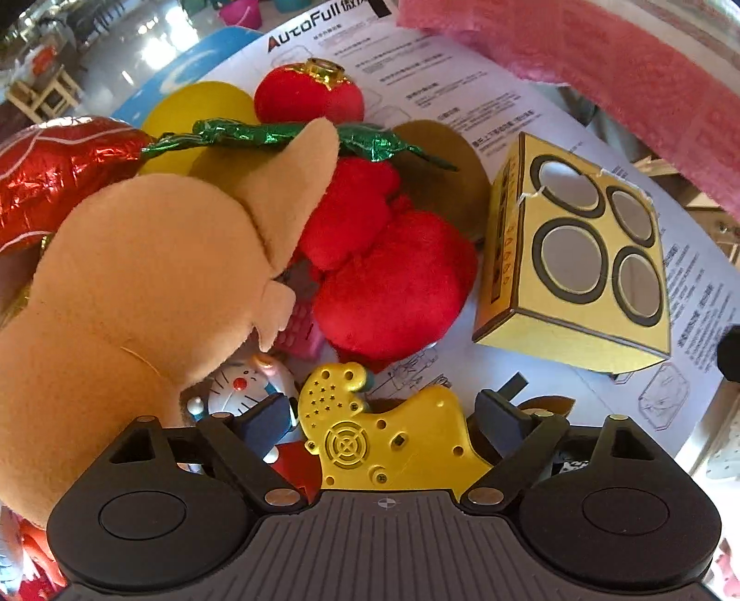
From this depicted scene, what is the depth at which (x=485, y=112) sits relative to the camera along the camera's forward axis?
0.749 feet

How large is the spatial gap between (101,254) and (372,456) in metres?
0.13

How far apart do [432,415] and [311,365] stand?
0.08 meters

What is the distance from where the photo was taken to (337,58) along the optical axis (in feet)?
0.85

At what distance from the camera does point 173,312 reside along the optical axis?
0.322 ft

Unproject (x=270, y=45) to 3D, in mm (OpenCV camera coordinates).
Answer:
(-117, -279, 263)

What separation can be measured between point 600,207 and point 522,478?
0.419 feet

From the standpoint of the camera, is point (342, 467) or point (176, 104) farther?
point (176, 104)

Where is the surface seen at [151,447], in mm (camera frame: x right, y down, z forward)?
(-60, 34, 70)

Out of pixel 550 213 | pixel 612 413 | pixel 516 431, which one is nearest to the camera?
pixel 516 431

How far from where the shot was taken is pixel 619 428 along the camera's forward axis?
7.8 cm

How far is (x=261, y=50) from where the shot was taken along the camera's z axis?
26.2 centimetres

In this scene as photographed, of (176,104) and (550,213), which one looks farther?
(176,104)

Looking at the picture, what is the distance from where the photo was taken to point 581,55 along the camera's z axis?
0.14 m

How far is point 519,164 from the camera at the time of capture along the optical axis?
0.443ft

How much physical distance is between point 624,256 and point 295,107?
0.19 m

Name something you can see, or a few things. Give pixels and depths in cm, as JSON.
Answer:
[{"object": "red plush", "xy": [393, 278], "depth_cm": 13.6}, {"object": "gold plastic toy", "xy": [393, 439], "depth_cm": 13.7}, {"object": "tan plush", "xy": [139, 296], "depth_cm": 9.1}]

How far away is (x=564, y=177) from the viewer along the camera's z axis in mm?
133
